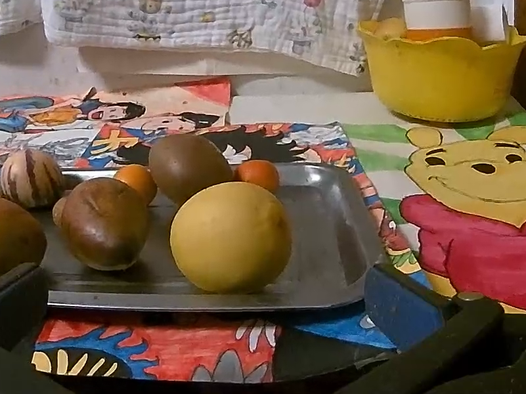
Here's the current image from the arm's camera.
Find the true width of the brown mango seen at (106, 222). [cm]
Roughly 5.1 centimetres.

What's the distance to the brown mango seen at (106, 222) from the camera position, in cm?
25.5 centimetres.

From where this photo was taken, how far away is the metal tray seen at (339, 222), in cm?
Roughly 31.0 centimetres from the viewpoint.

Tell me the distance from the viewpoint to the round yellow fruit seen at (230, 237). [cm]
It's about 22.2 centimetres away.

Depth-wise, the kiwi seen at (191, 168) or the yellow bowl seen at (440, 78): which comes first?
The kiwi, it seems.

